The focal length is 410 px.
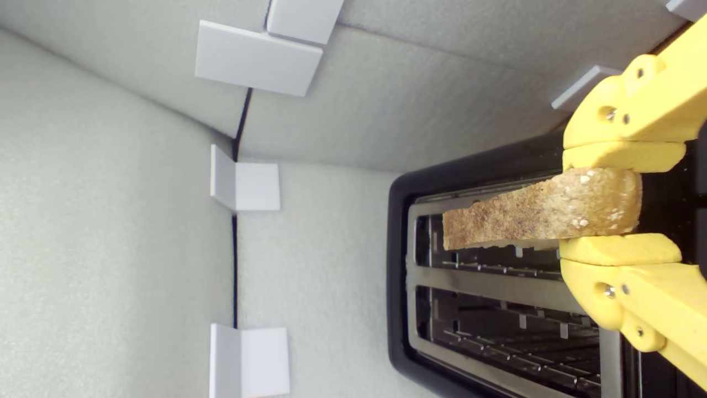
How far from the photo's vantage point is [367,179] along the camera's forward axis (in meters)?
0.569

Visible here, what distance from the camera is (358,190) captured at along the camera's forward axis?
0.564m

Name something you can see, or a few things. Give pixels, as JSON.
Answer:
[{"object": "bread", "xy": [541, 215]}, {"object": "silver-topped toaster", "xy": [491, 285]}]
